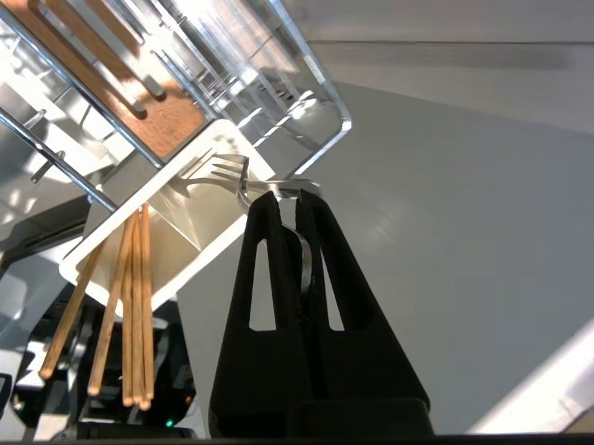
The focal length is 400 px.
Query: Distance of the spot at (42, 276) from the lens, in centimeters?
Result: about 59.0 centimeters
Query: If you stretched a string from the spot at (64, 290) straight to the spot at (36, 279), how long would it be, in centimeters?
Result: about 4.8 centimeters
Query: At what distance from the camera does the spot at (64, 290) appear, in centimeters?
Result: about 62.2 centimeters
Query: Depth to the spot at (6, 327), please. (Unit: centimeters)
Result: about 60.1 centimeters
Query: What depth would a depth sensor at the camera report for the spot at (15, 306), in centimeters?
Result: about 59.4 centimeters
